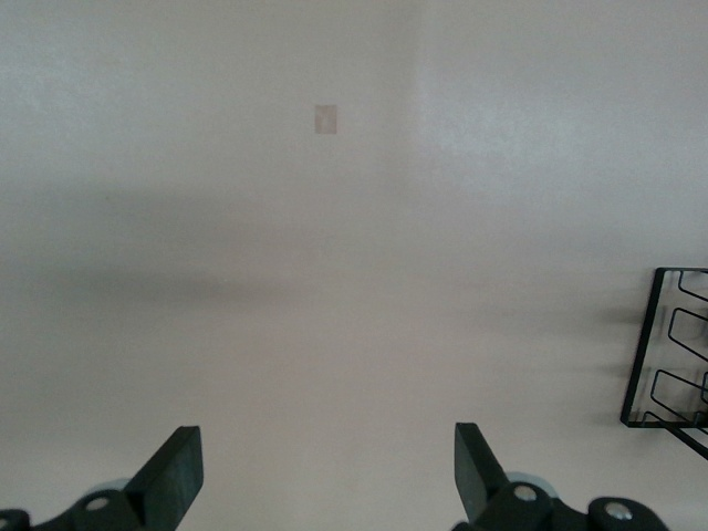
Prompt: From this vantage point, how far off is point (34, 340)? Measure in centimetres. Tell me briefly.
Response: Depth: 49.8 centimeters.

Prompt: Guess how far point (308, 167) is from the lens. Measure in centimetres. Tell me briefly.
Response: The depth is 47.5 centimeters.

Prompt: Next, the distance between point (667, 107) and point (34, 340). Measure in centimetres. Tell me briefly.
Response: approx 78.6 centimeters

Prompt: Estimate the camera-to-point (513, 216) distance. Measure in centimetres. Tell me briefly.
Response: That's 51.0 centimeters.

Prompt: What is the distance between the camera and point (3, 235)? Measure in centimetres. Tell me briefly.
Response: 46.6 centimeters or so.

